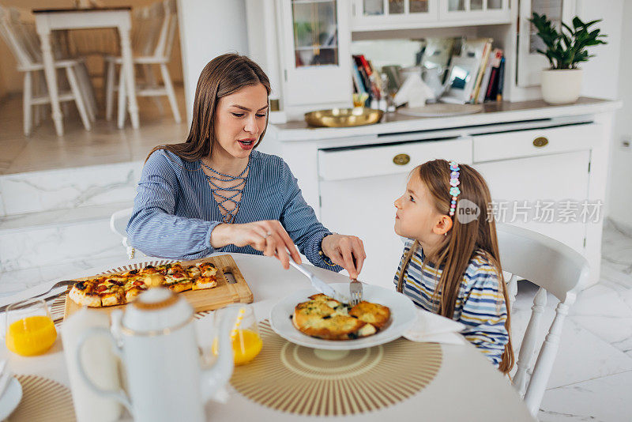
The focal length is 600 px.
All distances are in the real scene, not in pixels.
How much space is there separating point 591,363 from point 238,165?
149 cm

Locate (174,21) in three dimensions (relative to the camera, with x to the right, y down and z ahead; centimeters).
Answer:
(-108, -145, 457)

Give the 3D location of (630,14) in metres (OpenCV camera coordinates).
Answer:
(1.65, -1.03, 3.15)

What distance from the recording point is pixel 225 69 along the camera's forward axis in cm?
156

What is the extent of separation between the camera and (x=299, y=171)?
92.7 inches

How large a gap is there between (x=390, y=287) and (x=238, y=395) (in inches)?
71.9

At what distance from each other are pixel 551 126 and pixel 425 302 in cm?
161

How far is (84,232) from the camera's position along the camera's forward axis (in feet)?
10.2

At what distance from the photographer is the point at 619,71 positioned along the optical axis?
3.24m

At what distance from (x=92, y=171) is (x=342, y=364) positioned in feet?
9.10

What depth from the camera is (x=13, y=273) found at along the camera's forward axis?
300 cm

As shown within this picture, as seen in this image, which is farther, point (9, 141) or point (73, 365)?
point (9, 141)

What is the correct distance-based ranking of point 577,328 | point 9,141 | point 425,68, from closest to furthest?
1. point 577,328
2. point 425,68
3. point 9,141

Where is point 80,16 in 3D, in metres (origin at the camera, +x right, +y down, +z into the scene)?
(-1.68, -1.39, 4.26)

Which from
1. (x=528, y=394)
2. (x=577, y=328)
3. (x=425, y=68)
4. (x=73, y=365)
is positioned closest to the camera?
(x=73, y=365)

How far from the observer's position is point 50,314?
1046 millimetres

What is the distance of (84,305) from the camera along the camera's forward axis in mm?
1153

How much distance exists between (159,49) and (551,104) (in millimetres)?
3076

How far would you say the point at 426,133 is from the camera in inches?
97.0

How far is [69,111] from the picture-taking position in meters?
5.69

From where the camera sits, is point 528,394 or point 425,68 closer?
point 528,394

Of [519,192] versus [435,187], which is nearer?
[435,187]

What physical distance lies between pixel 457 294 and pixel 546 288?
20cm
